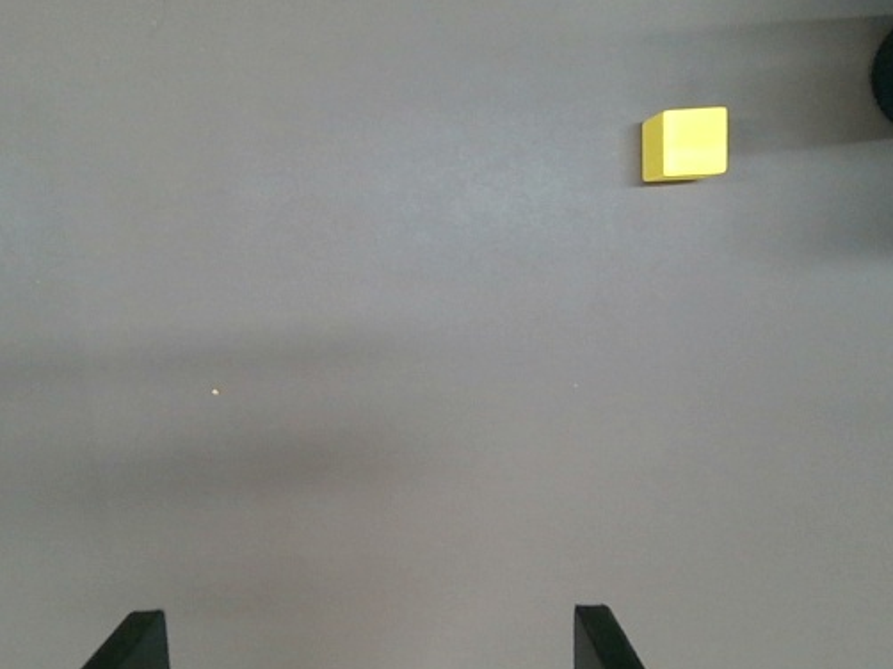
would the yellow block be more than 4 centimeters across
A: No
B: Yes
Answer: B: Yes
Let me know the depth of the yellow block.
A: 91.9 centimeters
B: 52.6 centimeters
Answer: B: 52.6 centimeters
